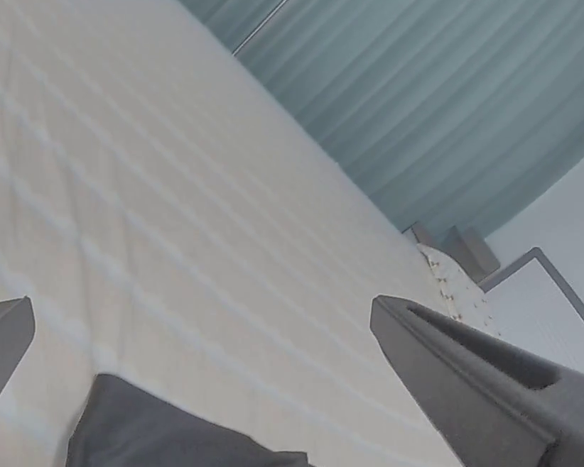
- How far from the camera would you say the surface at [378, 9] is (centimeters)? Just the number.
= 140
- Judging from the image, how far is the surface at [317, 304] from the surface at [255, 334] (centimeters)? Just the number.
= 19
- Along the viewing direction, how far away is the surface at [532, 6] (centimeters)? Just the number.
= 139
- Give me the direct distance from the surface at [414, 29] to the surface at [477, 292]. I need it in centimeters. Just the number.
= 120
- Which one is closer to the lens, the surface at [317, 304] or the surface at [477, 292], in this image?
= surface at [317, 304]
